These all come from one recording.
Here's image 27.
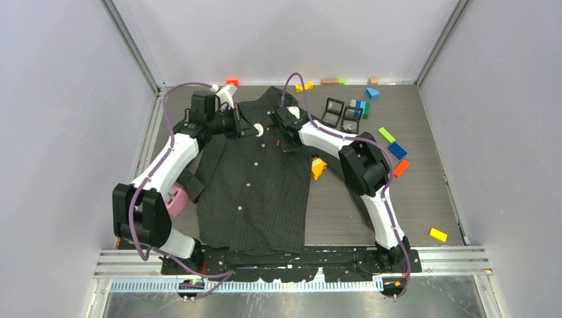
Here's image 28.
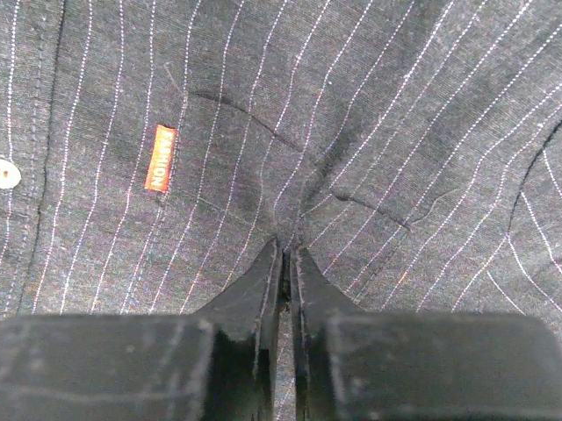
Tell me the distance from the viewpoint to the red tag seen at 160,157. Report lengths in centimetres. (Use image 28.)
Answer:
14.0 centimeters
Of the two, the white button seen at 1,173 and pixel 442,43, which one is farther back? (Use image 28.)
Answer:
The white button seen at 1,173
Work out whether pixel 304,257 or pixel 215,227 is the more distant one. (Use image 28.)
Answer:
Pixel 215,227
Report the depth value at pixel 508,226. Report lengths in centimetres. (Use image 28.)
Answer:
13.8 centimeters
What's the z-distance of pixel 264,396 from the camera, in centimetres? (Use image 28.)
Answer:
6.4 centimeters
